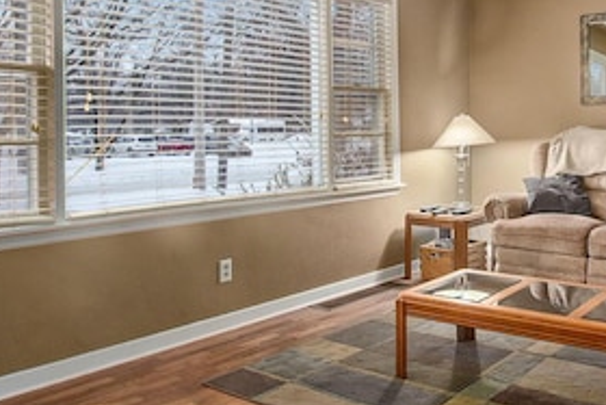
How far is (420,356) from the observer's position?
3369 mm

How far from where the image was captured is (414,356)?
3.38 m

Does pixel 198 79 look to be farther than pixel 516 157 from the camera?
No

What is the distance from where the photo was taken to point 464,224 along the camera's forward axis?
461 centimetres

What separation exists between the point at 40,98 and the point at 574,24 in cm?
380

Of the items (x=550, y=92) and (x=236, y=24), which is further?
(x=550, y=92)

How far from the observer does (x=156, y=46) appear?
3.65 metres

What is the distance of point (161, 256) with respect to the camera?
3741 mm

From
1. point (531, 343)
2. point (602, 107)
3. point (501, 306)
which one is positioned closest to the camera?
point (501, 306)

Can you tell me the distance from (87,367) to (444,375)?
1.64m

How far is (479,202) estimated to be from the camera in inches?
227

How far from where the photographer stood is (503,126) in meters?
5.56

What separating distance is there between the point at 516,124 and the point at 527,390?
122 inches

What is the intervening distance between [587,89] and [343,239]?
2.23m

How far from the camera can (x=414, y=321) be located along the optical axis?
394cm

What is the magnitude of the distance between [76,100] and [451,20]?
327cm

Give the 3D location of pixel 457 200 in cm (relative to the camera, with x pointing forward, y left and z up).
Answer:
(560, -130, 2)

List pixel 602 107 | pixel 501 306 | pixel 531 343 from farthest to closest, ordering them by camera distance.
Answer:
pixel 602 107 → pixel 531 343 → pixel 501 306

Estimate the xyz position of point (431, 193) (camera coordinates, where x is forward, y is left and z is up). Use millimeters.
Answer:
(5441, -1048, 73)

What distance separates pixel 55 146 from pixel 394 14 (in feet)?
8.69

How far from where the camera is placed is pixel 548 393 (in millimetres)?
2818

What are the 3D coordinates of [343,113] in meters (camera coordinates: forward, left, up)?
(4.70, -0.29, 0.61)

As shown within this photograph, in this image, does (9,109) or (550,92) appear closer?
(9,109)
